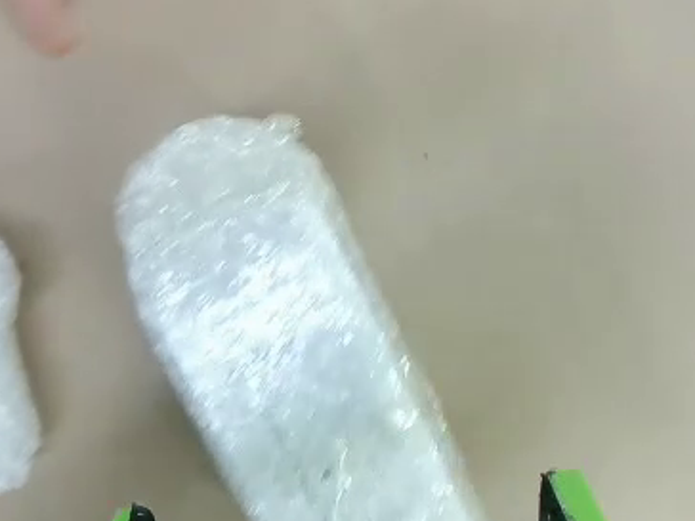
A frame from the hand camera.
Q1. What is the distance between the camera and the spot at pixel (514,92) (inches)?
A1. 9.3 in

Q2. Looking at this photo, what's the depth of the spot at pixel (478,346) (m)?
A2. 0.241 m

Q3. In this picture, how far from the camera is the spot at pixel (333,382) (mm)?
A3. 161 mm

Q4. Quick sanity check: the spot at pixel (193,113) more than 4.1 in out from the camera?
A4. yep

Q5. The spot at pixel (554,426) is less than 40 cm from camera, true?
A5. yep

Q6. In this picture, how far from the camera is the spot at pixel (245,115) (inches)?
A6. 9.1 in

